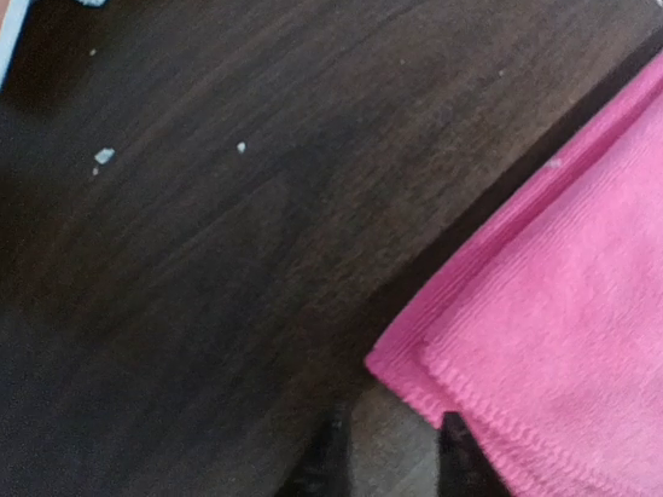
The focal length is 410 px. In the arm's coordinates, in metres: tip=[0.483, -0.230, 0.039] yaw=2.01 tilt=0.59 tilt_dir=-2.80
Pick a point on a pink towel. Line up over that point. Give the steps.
Pink towel: pixel (591, 330)
Spot straight below the gripper: (389, 401)
Gap right in the image ≈ 0.063 m
Gap up in the image ≈ 0.021 m
Image right, in the arm's axes = (cos(yaw), sin(yaw)) = (cos(2.01), sin(2.01)) = (-0.425, 0.905)
Image up, in the arm's axes = (-sin(yaw), cos(yaw)) = (-0.905, -0.425)
Move = gap right * image right + gap up * image up = 0.063 * (-0.425, 0.905) + 0.021 * (-0.905, -0.425) = (-0.046, 0.048) m
Target = tip + move = (0.483, -0.230) + (-0.046, 0.048) = (0.437, -0.182) m
Distance to move = sqrt((-0.046)^2 + 0.048^2) = 0.066 m
Already lined up (within 0.02 m)? 0.066 >= 0.02, so no
